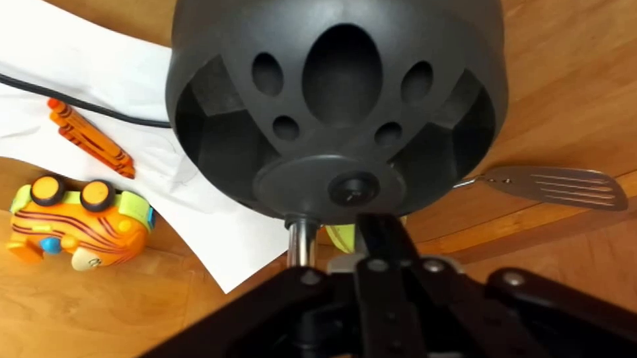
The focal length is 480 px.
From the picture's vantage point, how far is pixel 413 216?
0.46 meters

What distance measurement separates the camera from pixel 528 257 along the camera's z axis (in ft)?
1.50

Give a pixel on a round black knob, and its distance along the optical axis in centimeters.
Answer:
(354, 189), 20.8 centimeters

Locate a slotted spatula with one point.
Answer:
(556, 187)

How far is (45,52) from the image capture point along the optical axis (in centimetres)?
26.4

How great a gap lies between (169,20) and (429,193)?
16.4 cm

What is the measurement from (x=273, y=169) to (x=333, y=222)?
51mm

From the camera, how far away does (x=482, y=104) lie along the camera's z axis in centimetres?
23.9

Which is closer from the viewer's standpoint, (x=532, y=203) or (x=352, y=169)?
(x=352, y=169)

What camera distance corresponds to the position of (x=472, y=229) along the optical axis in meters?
0.47

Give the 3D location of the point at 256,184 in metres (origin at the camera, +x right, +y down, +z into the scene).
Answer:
(-0.029, 0.003, 0.223)

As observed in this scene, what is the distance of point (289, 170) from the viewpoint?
20.8 cm

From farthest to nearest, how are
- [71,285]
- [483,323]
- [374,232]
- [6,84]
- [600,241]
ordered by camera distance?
[71,285]
[600,241]
[6,84]
[374,232]
[483,323]

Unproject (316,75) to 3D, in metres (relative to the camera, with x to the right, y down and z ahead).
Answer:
(-0.001, -0.040, 0.191)

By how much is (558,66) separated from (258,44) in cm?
17.9

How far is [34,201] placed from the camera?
408 millimetres

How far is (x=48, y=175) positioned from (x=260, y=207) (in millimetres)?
271

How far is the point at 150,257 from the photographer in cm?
57.6
